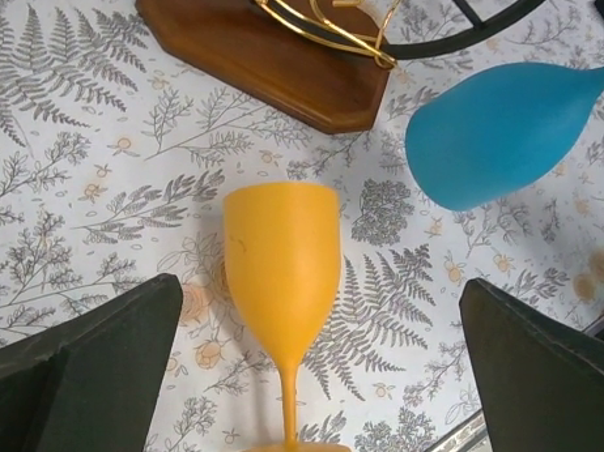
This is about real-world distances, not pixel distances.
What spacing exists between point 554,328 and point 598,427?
0.098 ft

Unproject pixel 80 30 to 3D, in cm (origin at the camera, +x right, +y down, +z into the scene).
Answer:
(-16.4, -14.5, 38.2)

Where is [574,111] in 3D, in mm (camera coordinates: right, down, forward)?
(146, -61, 263)

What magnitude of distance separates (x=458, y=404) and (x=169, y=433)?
22.8cm

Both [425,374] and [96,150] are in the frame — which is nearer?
[96,150]

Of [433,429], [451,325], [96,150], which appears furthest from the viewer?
[451,325]

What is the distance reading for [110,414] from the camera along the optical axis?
106 mm

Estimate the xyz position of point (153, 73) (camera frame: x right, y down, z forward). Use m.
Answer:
(-0.113, -0.117, 0.393)

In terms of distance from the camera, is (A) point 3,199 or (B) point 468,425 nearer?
(A) point 3,199

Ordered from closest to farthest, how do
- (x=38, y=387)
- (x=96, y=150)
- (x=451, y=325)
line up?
(x=38, y=387)
(x=96, y=150)
(x=451, y=325)

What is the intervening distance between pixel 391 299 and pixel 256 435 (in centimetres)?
14.8

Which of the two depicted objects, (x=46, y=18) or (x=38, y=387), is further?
(x=46, y=18)

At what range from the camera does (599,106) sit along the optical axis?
58.8 cm

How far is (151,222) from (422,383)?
243 mm

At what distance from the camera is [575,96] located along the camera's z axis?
0.846 ft

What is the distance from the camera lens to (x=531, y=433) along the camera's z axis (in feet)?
0.320

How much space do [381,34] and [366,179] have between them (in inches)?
4.87

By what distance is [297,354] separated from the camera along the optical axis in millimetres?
324

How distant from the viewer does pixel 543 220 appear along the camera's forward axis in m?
0.501

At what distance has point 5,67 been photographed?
0.355 meters

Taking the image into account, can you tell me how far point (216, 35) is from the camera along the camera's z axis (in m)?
0.408

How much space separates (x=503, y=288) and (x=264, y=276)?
25.6 centimetres

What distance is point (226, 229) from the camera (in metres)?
0.333
